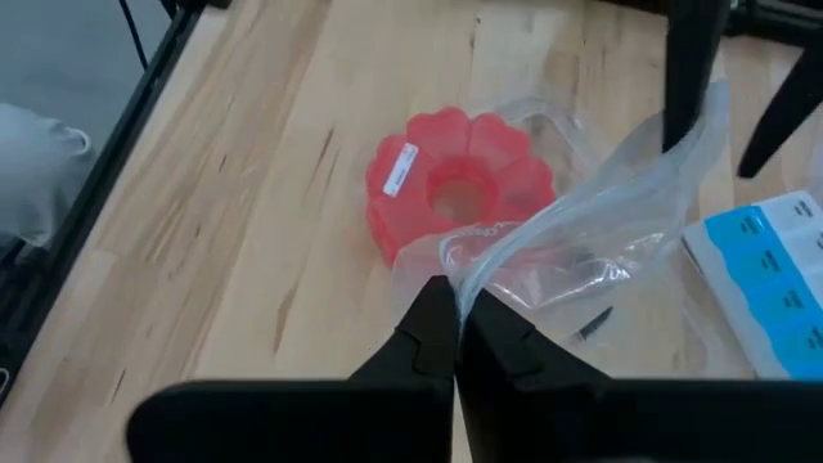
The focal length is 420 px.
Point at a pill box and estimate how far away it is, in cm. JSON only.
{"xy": [765, 278], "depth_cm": 27.4}
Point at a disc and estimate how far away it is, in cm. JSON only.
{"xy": [449, 187], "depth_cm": 29.3}
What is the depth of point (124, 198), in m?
0.285
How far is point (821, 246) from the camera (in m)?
0.283
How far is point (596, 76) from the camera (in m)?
0.358
